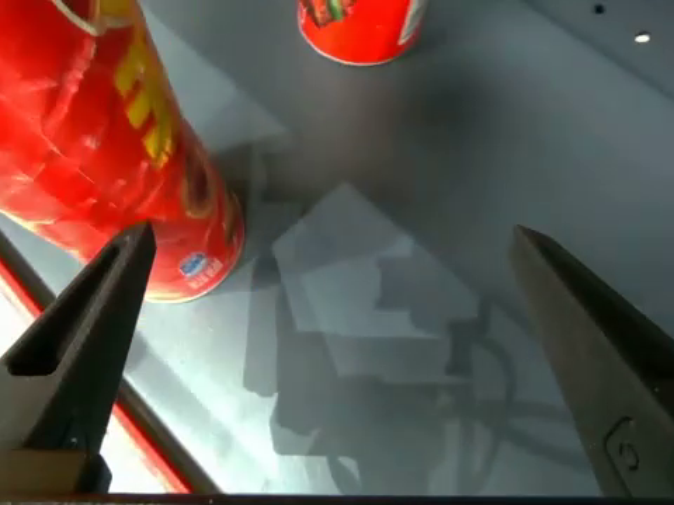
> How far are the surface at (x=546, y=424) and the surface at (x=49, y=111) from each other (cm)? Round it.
23cm
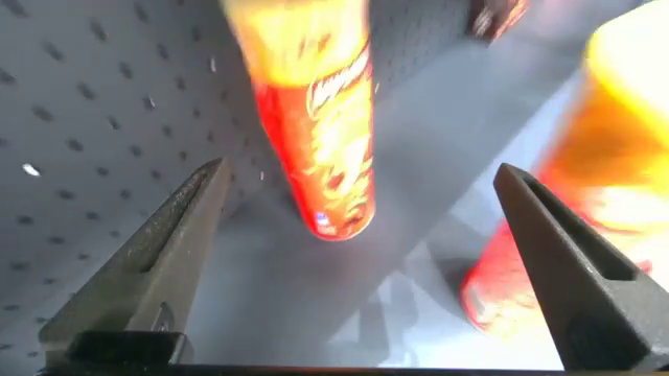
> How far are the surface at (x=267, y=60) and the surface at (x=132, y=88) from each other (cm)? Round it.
10cm
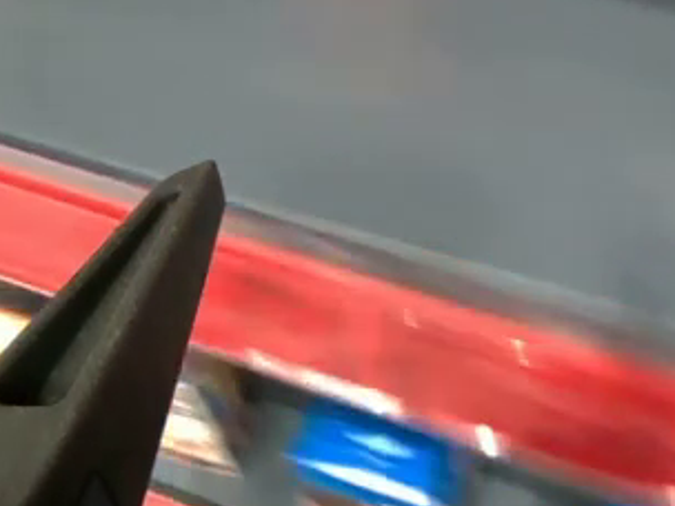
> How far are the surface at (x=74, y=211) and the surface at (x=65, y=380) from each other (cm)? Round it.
15cm
